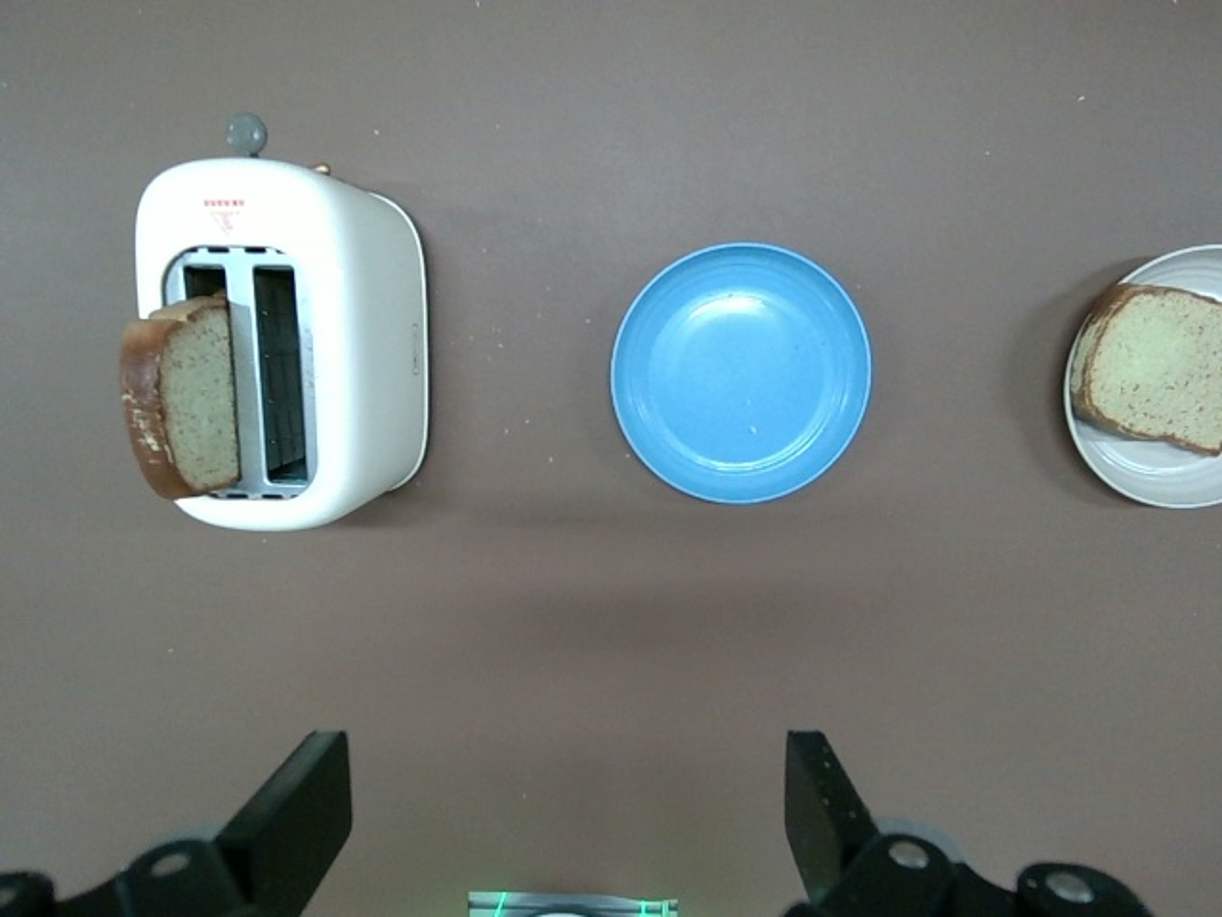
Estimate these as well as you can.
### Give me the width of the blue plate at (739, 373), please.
Something like 199 millimeters.

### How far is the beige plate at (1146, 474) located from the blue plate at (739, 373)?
Approximately 333 millimeters.

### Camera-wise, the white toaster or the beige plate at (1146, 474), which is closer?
The nearer one is the white toaster.

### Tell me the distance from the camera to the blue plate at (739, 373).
583 millimeters from the camera.

